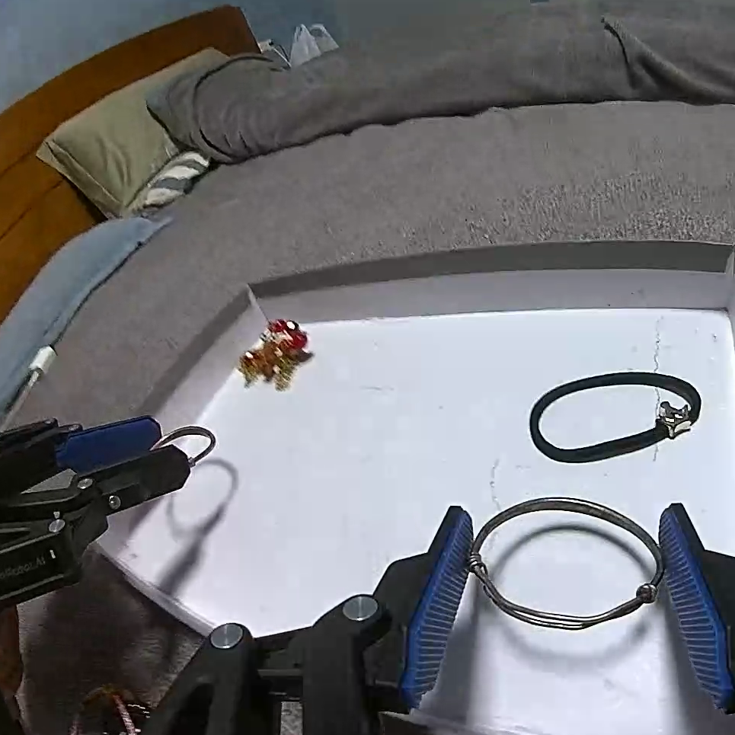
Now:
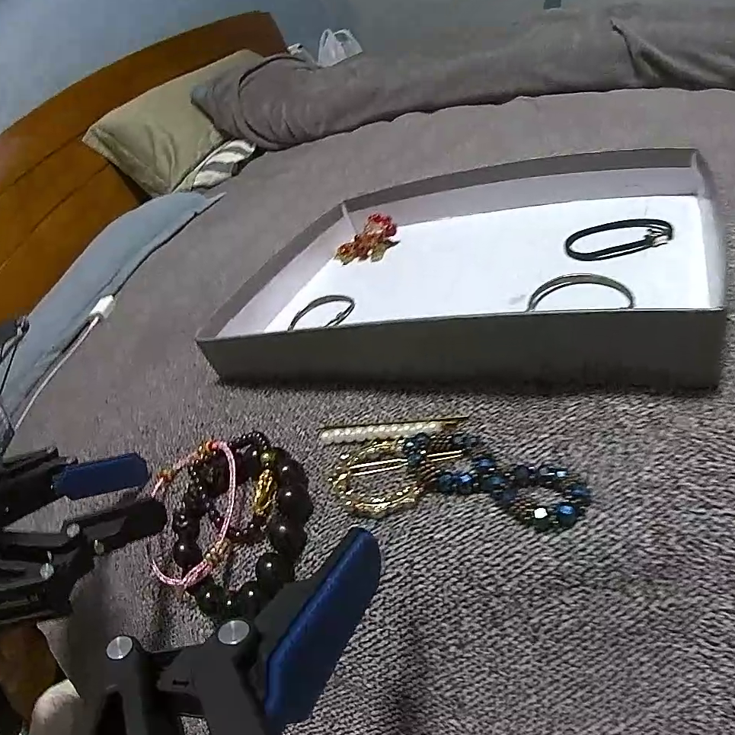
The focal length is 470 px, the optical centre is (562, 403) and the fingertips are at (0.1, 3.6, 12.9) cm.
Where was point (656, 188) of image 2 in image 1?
[670, 298]
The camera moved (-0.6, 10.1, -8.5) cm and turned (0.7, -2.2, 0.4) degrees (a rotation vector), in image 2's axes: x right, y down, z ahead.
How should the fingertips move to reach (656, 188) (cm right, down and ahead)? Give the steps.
Match in image 1: (670, 298)
Lens distortion: too large to triangulate
Estimated depth ≈ 29.2 cm
Right of the camera ≈ 6.4 cm
Down from the camera ≈ -14.7 cm
Offset = (right, down, depth) - fingertips = (6.4, -14.7, 29.2) - (0.1, 3.6, 12.9) = (6.3, -18.3, 16.3) cm
Would the fingertips close on that exact spot? no
